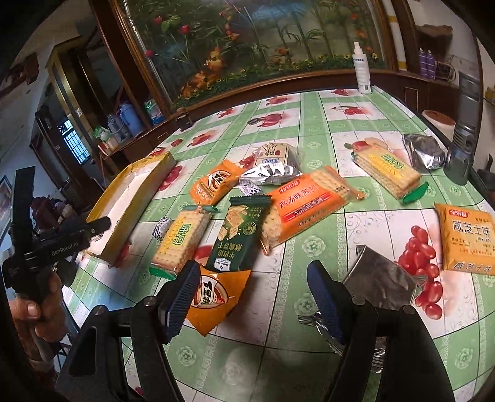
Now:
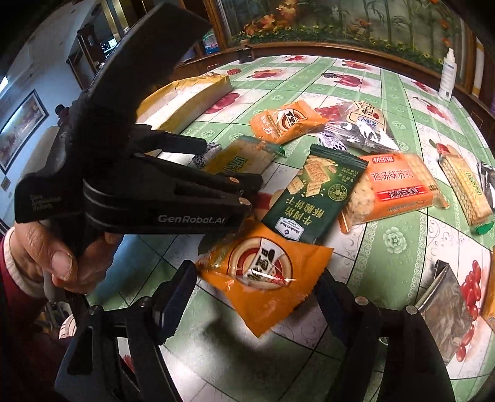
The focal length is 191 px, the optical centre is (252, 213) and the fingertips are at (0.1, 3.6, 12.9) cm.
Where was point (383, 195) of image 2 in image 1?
[288, 216]
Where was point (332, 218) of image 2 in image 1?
[248, 248]
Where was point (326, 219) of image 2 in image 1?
[244, 250]
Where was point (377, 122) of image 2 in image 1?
[278, 158]
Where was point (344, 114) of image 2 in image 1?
[254, 162]
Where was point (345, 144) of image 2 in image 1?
[260, 186]
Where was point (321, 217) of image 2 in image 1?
[240, 249]
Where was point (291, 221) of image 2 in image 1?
[222, 259]
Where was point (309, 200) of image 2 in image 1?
[231, 240]
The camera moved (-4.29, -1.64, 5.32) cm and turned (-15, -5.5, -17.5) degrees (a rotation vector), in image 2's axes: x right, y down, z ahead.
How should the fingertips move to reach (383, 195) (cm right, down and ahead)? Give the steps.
Match in image 1: (288, 216)
Lens distortion: too large to triangulate
Estimated depth ≈ 12.0 cm
Right of the camera ≈ 9.9 cm
Down from the camera ≈ -1.3 cm
From the fingertips = (right, down, depth) - fingertips = (9.9, -1.3, 12.0) - (0.1, 3.6, 12.9) = (9.8, -4.9, -0.9) cm
Between the fingers? no
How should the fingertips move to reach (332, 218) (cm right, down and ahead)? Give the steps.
Match in image 1: (248, 248)
Lens distortion: too large to triangulate
Estimated depth ≈ 11.8 cm
Right of the camera ≈ 5.3 cm
Down from the camera ≈ 0.4 cm
From the fingertips = (right, down, depth) - fingertips = (5.3, 0.4, 11.8) - (0.1, 3.6, 12.9) = (5.2, -3.2, -1.1) cm
Between the fingers? no
